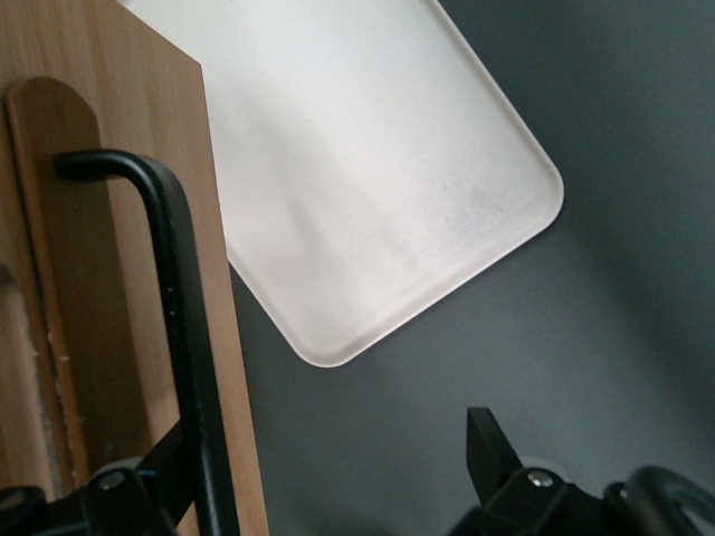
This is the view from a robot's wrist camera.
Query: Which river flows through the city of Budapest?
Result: The Danube flows through Budapest.
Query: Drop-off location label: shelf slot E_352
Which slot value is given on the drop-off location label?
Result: The label gives the slot value E_352.
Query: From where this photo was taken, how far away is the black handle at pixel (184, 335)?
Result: 4.7 inches.
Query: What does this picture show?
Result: It shows a close view of a light wooden panel with a black bar handle, next to a white tray-like object with rounded corners on a dark grey surface.
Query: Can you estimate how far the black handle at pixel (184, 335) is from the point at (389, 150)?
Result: 11.1 inches.
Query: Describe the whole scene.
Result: On the left is a light wood-coloured panel with a curved black handle mounted on it. A white, shallow tray-like object with rounded corners lies on a dark grey surface beside it. Black gripper parts with visible screws reach in from the bottom edge.
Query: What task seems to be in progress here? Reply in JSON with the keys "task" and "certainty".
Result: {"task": "possibly reaching for or pulling the black handle on the wooden panel", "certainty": "low"}
